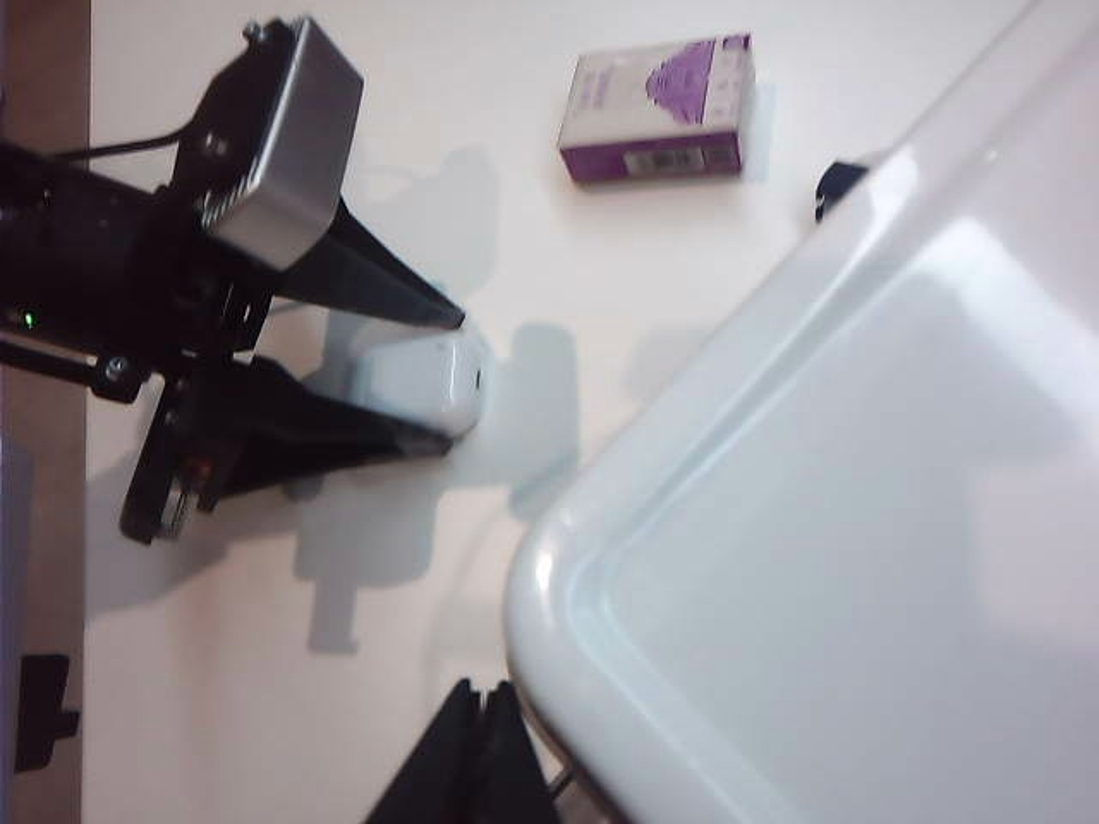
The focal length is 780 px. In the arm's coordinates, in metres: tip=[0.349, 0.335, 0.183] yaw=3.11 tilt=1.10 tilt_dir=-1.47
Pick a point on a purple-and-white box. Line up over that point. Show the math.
Purple-and-white box: at (656, 109)
Spot straight below the gripper: (660, 807)
Offset right in the picture ≈ 0.015 m
Offset up in the picture ≈ 0.249 m
Picture right, in the arm's axes = (cos(yaw), sin(yaw)) = (cos(3.11), sin(3.11)) = (-1.000, 0.032)
Picture up, in the arm's axes = (-sin(yaw), cos(yaw)) = (-0.032, -1.000)
Move = offset right × picture right + offset up × picture up = 0.015 × (-1.000, 0.032) + 0.249 × (-0.032, -1.000) = (-0.023, -0.249) m
Target = tip + move = (0.349, 0.335) + (-0.023, -0.249) = (0.326, 0.086) m
Distance to move = √((-0.023)² + (-0.249)²) = 0.250 m
Already lined up (within 0.02 m)? 0.250 ≥ 0.02, so no
